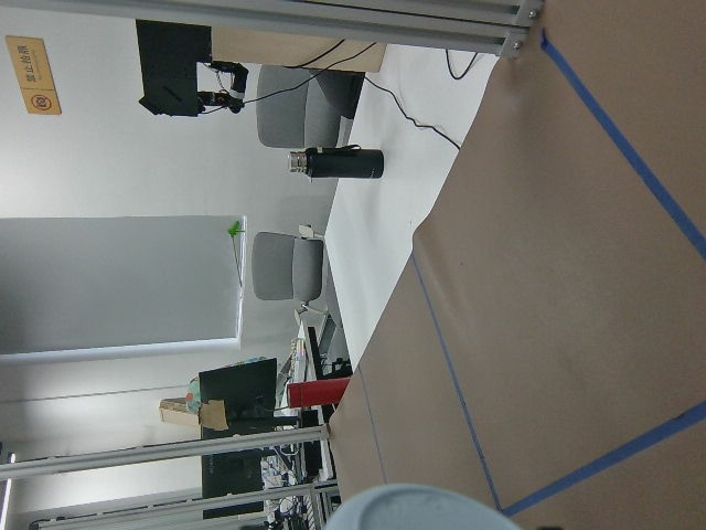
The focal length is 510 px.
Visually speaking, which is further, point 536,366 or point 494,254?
point 494,254

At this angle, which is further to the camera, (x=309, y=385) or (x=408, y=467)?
(x=309, y=385)

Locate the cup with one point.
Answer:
[426, 508]

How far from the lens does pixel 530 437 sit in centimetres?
54.8

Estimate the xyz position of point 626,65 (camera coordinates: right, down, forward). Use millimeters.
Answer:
(217, -158, 406)

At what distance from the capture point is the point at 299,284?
10.200ft

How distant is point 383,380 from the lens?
0.995 meters

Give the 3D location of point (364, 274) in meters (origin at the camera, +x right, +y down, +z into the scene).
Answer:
(0.028, 0.030, 1.406)

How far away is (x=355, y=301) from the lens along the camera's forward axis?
1.494m

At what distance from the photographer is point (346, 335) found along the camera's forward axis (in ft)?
5.220

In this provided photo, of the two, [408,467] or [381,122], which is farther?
[381,122]

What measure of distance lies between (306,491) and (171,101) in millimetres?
1433

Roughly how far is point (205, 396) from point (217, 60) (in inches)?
56.58

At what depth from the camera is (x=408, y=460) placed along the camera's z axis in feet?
2.902

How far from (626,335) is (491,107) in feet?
0.990

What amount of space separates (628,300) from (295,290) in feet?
9.188

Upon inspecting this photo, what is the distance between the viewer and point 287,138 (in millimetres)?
2670

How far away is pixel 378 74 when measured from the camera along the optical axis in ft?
4.091
